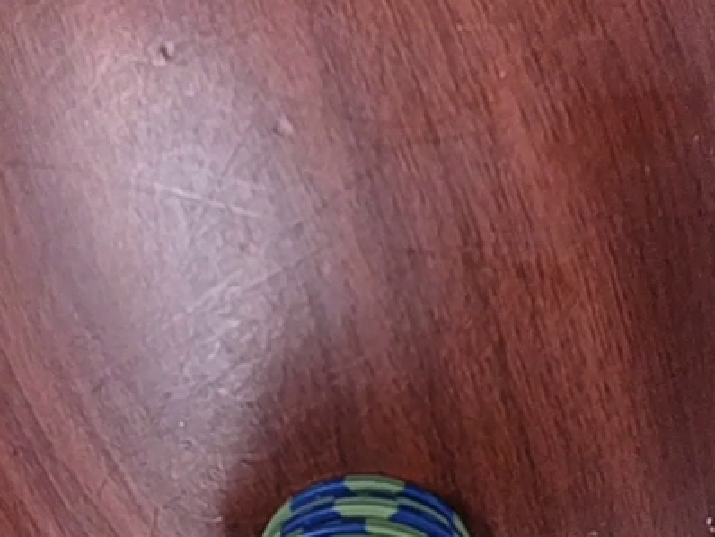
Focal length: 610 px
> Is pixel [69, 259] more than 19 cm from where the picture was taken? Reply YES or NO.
NO
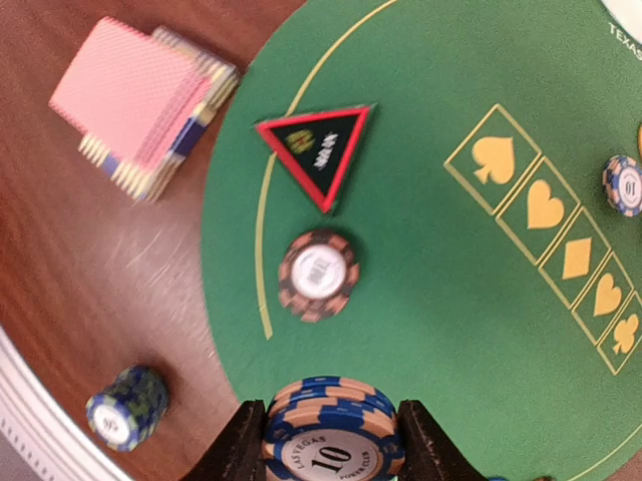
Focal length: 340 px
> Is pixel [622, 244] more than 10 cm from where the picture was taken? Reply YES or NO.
YES
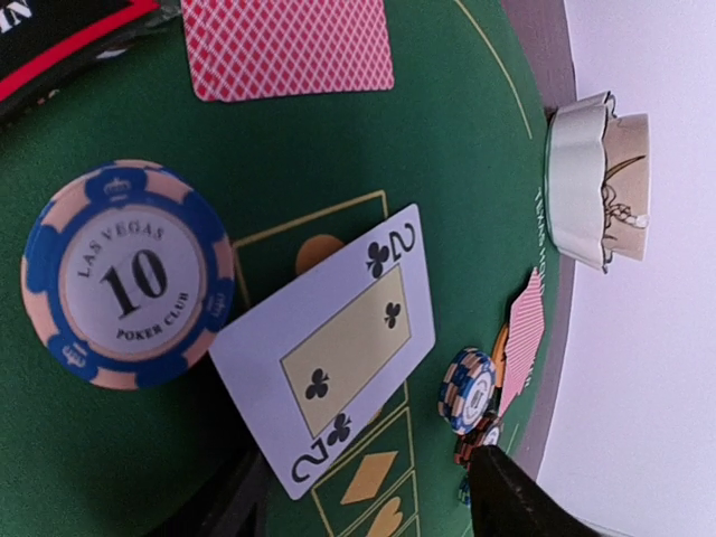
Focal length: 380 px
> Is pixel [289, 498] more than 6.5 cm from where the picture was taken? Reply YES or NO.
YES
